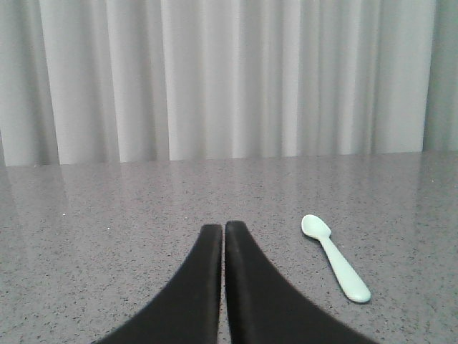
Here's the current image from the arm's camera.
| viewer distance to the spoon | 0.423 m |
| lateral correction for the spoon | Right |
